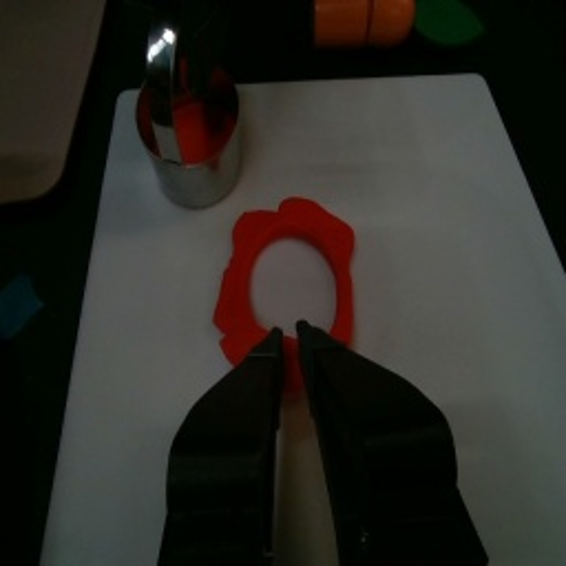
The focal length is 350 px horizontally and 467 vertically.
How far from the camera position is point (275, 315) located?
15.0 cm

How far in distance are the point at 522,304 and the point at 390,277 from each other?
60 mm

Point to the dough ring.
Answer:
[233, 288]

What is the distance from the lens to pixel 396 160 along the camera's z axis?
182 millimetres

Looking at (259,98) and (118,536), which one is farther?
(259,98)

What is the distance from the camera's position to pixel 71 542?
118 millimetres

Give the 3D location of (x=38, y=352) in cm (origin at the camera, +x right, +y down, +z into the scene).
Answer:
(-10.6, 2.1, 14.7)

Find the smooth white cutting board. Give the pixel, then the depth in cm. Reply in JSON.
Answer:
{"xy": [432, 266], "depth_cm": 16.0}

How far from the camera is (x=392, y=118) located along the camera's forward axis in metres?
0.19

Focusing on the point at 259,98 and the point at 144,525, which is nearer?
the point at 144,525

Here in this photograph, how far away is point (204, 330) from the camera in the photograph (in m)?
0.15

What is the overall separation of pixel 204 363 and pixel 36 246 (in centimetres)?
9.9

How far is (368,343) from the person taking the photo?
146 millimetres

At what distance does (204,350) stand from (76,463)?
0.06 meters

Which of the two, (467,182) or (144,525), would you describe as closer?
(144,525)

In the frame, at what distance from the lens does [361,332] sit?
148 millimetres

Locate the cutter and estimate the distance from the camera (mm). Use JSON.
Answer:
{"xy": [189, 151], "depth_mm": 150}

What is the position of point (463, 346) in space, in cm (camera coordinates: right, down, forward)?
(7.6, 1.9, 14.6)

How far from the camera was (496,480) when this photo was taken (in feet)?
0.42

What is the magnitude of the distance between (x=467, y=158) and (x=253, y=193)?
0.380 ft
